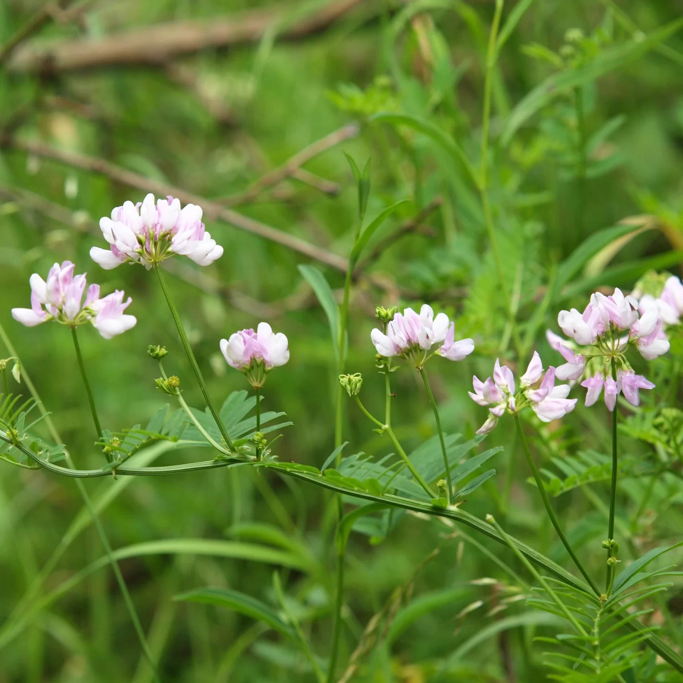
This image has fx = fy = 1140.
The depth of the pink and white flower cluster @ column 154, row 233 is 0.262 m.
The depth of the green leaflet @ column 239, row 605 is 0.310 m.
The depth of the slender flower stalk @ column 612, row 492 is 0.256 m.
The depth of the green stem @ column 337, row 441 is 0.315 m.
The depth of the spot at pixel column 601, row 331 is 0.257 m.
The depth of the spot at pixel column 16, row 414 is 0.261 m.
